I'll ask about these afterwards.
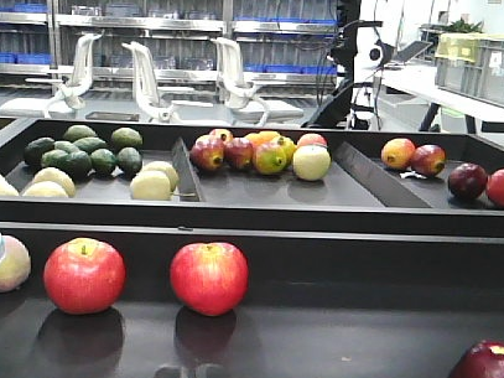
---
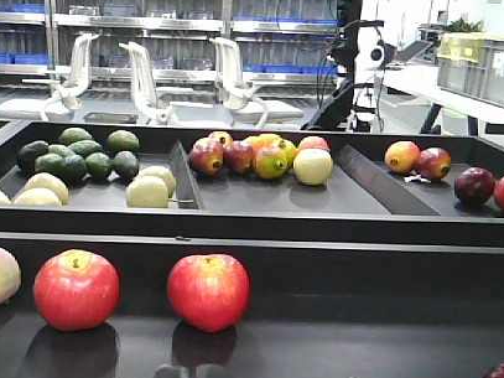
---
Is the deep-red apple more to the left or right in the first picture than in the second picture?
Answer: left
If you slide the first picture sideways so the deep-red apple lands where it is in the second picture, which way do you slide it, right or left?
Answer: right
